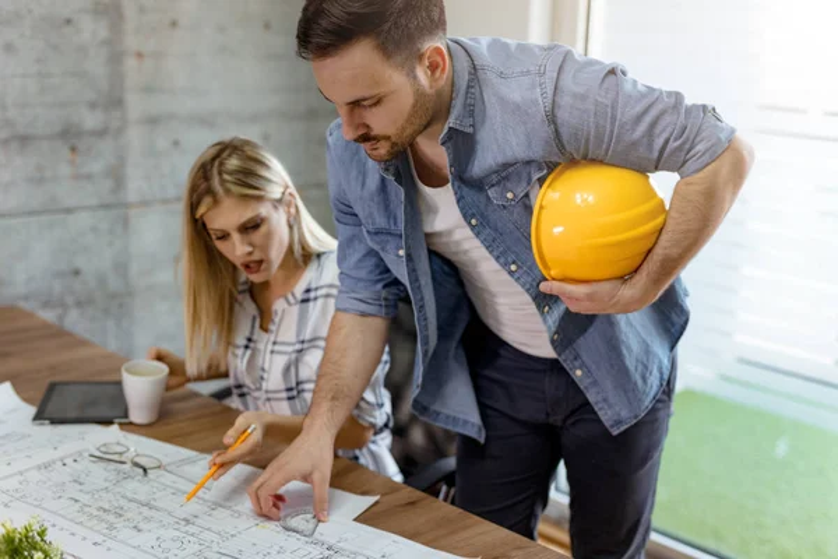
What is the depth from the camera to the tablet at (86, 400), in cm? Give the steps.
Edge pixels: (37, 405), (127, 405)
Real size parallel to the image plane ≈ 17.4 cm
Size in the image = 127 − 37 = 90 px
Focal length ≈ 990 px
Distance = focal length × real size / size in the image = 990 × 17.4 / 90 = 191.4 cm
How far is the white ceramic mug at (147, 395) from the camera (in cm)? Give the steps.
Edge pixels: (144, 358), (144, 425)
Real size parallel to the image plane ≈ 12.6 cm
Size in the image = 425 − 358 = 67 px
Distance = focal length × real size / size in the image = 990 × 12.6 / 67 = 186.2 cm
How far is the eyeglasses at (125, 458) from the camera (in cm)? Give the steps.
Edge pixels: (96, 447), (161, 467)
Real size parallel to the image plane ≈ 12.0 cm
Size in the image = √((161 − 96)² + (467 − 447)²) = 68 px
Distance = focal length × real size / size in the image = 990 × 12.0 / 68 = 174.7 cm
